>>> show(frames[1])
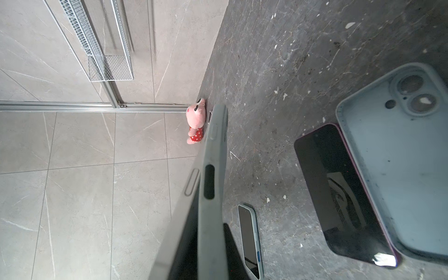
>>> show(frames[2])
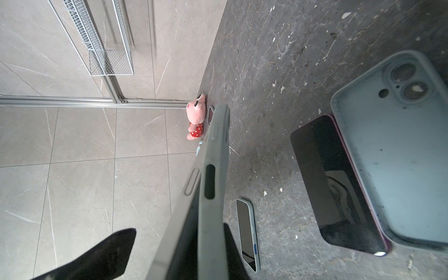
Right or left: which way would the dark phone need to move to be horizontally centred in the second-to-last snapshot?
left

